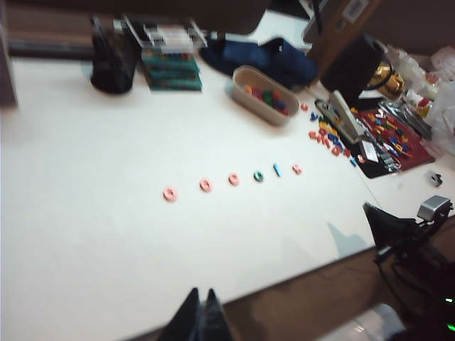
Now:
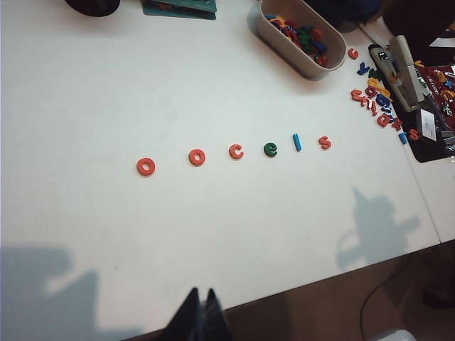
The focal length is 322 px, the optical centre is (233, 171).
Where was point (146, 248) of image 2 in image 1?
[180, 252]
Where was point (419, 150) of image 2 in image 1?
[367, 170]
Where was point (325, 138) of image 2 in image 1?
[297, 165]
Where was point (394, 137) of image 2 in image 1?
[347, 162]
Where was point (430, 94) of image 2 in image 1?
[366, 129]
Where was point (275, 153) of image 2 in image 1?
[262, 178]
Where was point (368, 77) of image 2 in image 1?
[318, 121]
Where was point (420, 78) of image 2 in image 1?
[356, 119]
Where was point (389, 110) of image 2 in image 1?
[339, 143]
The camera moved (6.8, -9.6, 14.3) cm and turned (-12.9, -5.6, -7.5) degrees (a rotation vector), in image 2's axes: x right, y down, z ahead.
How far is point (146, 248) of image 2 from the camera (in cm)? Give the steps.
In image 1: (180, 252)
Lens distortion: small
With the camera's turn undone = (180, 252) rotated by (12.9, 5.6, 7.5) degrees = (208, 172)
Parallax in y = 172 - 248 = -76 px
Pixels from centre = 172 - 171 = 1 px
Depth = (focal length * move down - pixels from centre * move ahead) / parallax = (322 * (-9.6) - 1 * 14.3) / (-76) = (-3091.2 - 14.3) / (-76) = -3105.5 / (-76) = 40.9 cm
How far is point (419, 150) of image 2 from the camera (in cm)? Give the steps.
In image 1: (367, 170)
Lens distortion: small
With the camera's turn undone = (367, 170) rotated by (12.9, 5.6, 7.5) degrees = (413, 116)
Parallax in y = 116 - 150 = -34 px
Pixels from centre = 116 - 171 = -55 px
Depth = (focal length * move down - pixels from centre * move ahead) / parallax = (322 * (-9.6) - (-55) * 14.3) / (-34) = (-3091.2 - (-786.5)) / (-34) = -2304.7 / (-34) = 67.8 cm
